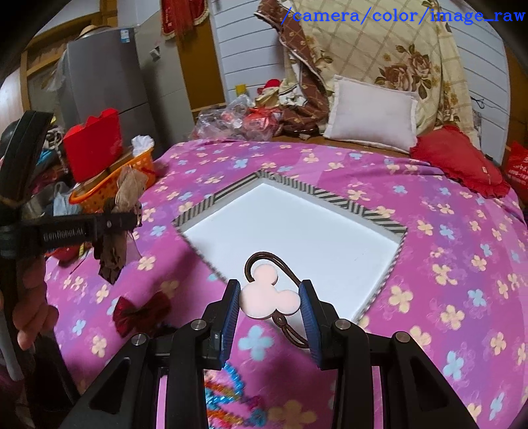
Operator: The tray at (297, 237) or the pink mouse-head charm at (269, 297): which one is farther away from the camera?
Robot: the tray
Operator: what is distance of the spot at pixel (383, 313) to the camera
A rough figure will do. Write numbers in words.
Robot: two hundred four millimetres
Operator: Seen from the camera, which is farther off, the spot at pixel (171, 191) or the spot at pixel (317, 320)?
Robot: the spot at pixel (171, 191)
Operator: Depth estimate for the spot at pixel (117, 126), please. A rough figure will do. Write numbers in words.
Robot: four hundred thirty-two millimetres
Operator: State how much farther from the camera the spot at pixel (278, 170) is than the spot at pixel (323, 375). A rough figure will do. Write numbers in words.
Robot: three hundred forty-one millimetres
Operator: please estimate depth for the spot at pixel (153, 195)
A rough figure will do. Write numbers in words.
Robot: five hundred twenty-six millimetres
